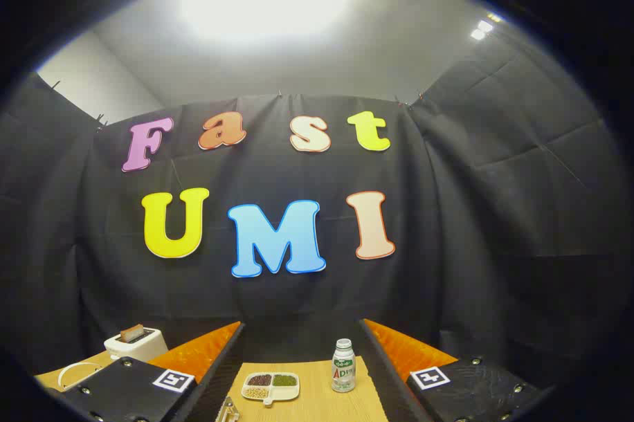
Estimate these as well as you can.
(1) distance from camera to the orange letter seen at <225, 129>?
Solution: 83.9 cm.
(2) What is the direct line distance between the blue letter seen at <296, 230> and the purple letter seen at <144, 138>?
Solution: 90.1 cm.
